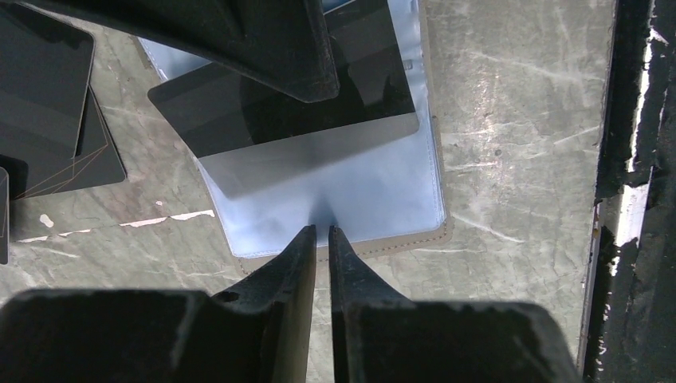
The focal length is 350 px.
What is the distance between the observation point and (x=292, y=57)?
10.2 cm

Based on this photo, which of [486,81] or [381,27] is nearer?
[381,27]

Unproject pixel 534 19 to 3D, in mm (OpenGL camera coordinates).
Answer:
(71, 63, -122)

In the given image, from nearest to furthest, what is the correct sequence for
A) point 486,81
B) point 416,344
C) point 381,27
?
point 416,344
point 381,27
point 486,81

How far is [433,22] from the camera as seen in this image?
0.12 metres

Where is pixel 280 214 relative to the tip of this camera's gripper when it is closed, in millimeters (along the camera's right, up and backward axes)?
(-19, 8, -1)

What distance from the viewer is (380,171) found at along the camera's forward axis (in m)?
0.14

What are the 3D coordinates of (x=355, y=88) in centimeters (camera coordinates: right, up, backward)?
(0.7, 3.7, -12.0)

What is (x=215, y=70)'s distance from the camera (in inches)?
4.43

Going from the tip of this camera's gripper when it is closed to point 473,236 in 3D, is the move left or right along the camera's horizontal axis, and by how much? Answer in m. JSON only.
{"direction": "right", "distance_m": 0.069}

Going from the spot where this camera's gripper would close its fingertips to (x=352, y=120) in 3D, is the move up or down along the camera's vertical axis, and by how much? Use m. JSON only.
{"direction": "up", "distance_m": 0.044}

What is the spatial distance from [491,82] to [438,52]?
0.079 ft

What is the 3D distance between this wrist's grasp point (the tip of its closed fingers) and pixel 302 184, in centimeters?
2.3

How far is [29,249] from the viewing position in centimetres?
17.6

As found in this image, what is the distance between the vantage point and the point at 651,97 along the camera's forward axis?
0.426ft

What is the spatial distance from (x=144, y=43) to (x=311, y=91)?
0.233 ft

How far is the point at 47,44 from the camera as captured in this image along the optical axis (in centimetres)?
13.3

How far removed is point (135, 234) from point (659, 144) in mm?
234

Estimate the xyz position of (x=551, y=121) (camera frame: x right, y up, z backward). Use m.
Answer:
(0.086, 0.029, -0.136)

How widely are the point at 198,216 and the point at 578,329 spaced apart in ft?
0.66

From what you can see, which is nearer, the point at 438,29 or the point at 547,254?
the point at 438,29

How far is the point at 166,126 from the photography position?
14.6cm

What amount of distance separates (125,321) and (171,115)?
0.344 ft

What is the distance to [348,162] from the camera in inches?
5.46

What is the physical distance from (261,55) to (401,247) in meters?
0.10

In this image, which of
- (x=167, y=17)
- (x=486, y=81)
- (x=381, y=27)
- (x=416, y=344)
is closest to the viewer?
(x=416, y=344)
